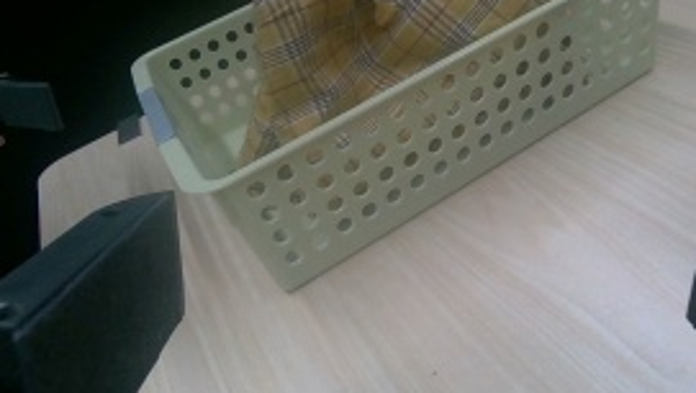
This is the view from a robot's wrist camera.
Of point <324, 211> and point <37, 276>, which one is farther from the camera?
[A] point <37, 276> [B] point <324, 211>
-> [B]
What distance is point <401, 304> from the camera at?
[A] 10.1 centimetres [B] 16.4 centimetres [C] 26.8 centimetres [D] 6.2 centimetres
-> [C]
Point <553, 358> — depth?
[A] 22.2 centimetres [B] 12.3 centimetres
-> [A]
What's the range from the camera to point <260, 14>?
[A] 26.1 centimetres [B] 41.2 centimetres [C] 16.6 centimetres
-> [A]
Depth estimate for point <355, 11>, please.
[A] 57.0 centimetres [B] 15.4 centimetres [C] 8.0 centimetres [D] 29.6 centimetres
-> [D]
